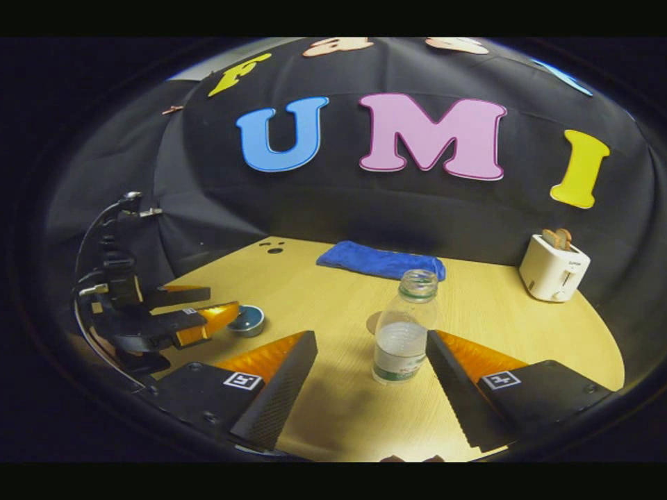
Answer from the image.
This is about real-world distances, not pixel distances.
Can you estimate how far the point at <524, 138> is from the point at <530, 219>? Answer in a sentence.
It's about 27.9 cm.
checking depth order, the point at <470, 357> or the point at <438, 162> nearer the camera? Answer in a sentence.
The point at <470, 357> is nearer the lens.
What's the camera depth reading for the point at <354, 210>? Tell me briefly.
Looks like 72.0 cm.
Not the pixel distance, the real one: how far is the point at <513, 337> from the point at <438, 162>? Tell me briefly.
Close to 52.7 cm.
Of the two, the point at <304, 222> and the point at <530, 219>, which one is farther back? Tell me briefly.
Farther: the point at <304, 222>
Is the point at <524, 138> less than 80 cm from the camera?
Yes.
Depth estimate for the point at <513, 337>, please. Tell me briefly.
Estimated at 30.7 cm.
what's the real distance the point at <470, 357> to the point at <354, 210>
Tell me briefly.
Roughly 66.6 cm in a straight line.
